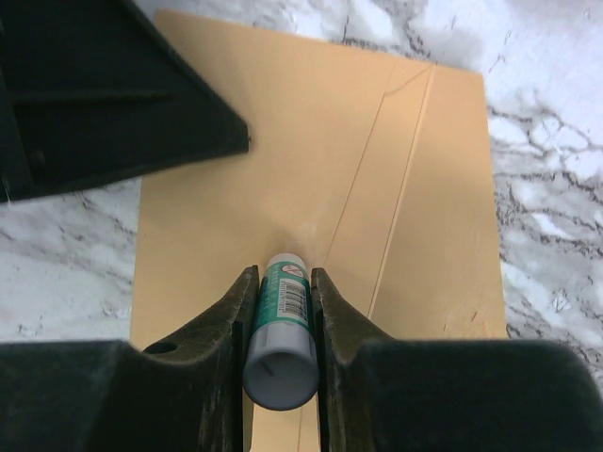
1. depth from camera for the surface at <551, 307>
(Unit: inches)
6.7
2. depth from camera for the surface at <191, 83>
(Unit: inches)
4.9
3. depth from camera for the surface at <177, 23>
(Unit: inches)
5.6
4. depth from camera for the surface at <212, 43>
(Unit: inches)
5.6
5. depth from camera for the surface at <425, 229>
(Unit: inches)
6.3
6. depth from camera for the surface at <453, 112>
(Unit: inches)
5.8
